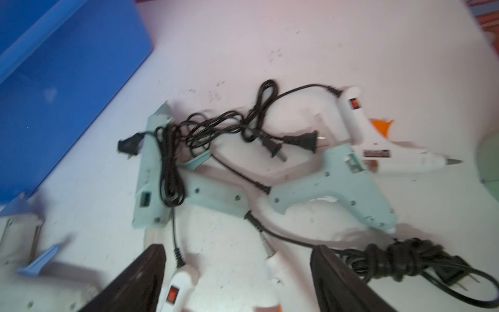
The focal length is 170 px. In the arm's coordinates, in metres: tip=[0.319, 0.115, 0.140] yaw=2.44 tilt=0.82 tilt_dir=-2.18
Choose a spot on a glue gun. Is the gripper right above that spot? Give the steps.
Glue gun: at (387, 157)
Where the gripper would land: (252, 238)
Offset right in the image ≈ 0.165 m
Offset up in the image ≈ 0.086 m
Image right, in the arm's axes = (cos(yaw), sin(yaw)) = (cos(2.44), sin(2.44)) = (-0.764, 0.645)
Image up, in the arm's axes = (-sin(yaw), cos(yaw)) = (-0.645, -0.764)
Move = offset right × image right + offset up × image up = 0.165 × (-0.764, 0.645) + 0.086 × (-0.645, -0.764) = (-0.182, 0.041) m
Target = tip + move = (0.319, 0.115) + (-0.182, 0.041) = (0.137, 0.156) m
Length of the move = √((-0.182)² + 0.041²) = 0.187 m
Lined up (within 0.02 m)? 0.187 ≥ 0.02, so no
